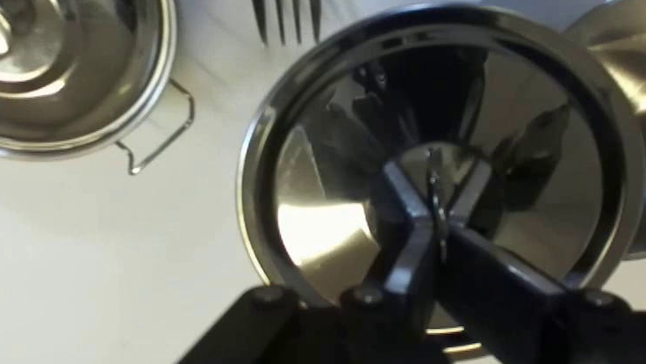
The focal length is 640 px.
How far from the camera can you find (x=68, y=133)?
0.684ft

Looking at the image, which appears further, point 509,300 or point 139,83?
point 139,83

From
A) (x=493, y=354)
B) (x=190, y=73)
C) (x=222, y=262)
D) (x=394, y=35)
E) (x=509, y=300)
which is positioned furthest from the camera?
(x=222, y=262)

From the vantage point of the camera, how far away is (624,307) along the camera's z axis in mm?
123

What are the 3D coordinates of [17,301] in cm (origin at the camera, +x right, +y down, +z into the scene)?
(-13.9, 5.4, 29.3)

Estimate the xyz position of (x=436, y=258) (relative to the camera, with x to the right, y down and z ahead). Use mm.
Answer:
(27, 18, 150)

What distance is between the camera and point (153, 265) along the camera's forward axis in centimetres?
28.2

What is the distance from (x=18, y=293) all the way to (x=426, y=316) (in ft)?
0.76

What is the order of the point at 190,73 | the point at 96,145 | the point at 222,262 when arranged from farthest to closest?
the point at 222,262, the point at 190,73, the point at 96,145

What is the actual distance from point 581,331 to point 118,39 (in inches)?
5.93

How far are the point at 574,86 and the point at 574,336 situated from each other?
86mm

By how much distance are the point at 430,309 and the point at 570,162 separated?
0.268 feet

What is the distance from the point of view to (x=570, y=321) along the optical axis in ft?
0.39

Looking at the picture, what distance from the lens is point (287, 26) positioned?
22.7 centimetres

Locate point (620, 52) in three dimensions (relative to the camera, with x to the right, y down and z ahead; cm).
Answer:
(10.7, -4.7, 23.4)

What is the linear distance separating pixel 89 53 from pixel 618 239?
16.5 cm

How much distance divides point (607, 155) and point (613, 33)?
0.233 feet

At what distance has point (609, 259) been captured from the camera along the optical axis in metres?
0.19

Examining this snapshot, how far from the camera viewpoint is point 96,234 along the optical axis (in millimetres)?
273

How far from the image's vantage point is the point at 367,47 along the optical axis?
0.542 feet

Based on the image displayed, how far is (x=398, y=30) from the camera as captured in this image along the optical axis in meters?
0.16

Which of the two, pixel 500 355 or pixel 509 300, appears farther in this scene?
pixel 509 300

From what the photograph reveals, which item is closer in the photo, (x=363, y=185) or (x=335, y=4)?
(x=363, y=185)
